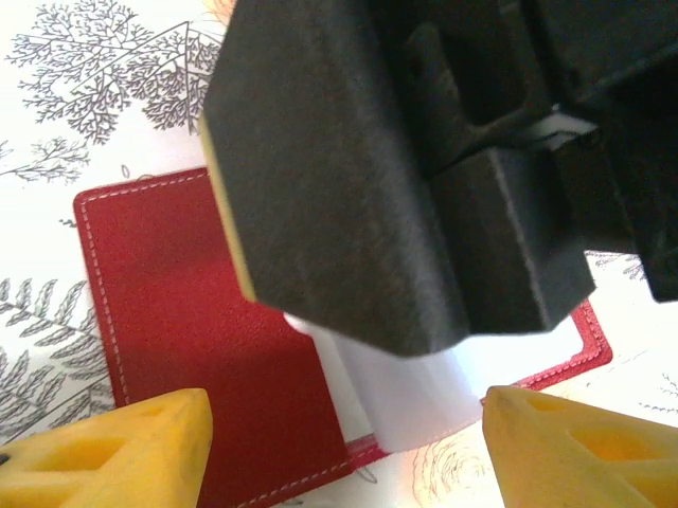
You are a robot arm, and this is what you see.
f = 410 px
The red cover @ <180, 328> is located 6 centimetres from the end effector's fingertips.
